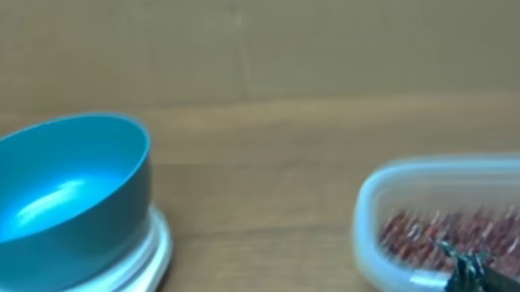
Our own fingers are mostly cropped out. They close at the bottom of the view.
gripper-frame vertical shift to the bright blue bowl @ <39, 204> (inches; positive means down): 7.2
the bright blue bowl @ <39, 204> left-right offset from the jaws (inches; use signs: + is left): 6.0
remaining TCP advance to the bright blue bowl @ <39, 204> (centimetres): 27.3
